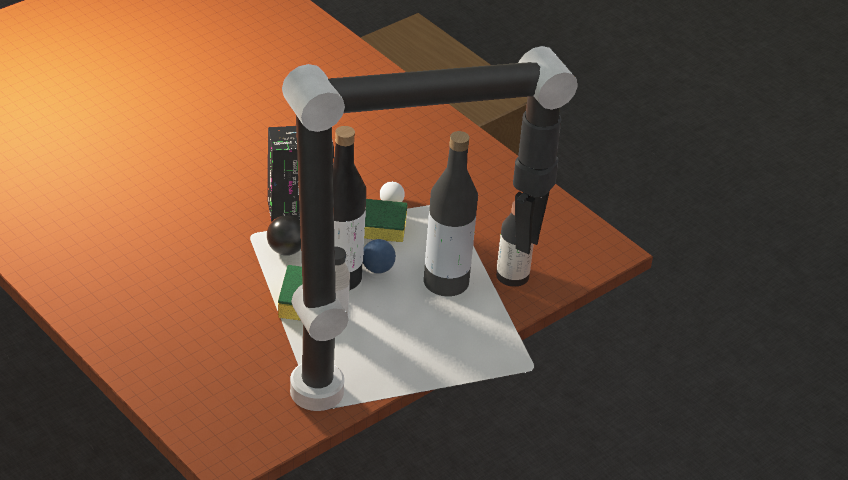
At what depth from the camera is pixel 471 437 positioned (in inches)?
163.03

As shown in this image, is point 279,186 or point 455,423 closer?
point 279,186

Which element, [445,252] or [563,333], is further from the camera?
[563,333]

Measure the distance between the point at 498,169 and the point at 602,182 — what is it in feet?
5.012

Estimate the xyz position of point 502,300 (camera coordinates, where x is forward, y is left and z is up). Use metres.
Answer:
(3.096, -0.129, -0.099)

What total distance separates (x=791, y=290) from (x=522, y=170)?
1958 mm

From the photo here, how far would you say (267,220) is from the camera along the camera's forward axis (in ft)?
10.539

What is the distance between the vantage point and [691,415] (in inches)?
166.69

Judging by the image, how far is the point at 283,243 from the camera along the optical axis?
3.104 metres

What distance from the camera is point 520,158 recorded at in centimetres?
277.8

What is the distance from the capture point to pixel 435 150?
11.113 ft

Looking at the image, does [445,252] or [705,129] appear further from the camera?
[705,129]

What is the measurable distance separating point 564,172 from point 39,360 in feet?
4.757

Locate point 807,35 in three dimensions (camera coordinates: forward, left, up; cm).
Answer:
(542.0, -110.2, 58.8)

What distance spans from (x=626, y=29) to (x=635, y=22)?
48mm

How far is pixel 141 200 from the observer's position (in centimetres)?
323.2

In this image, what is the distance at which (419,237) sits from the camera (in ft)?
10.506

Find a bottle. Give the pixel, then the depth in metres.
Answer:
[451, 224], 2.993 metres
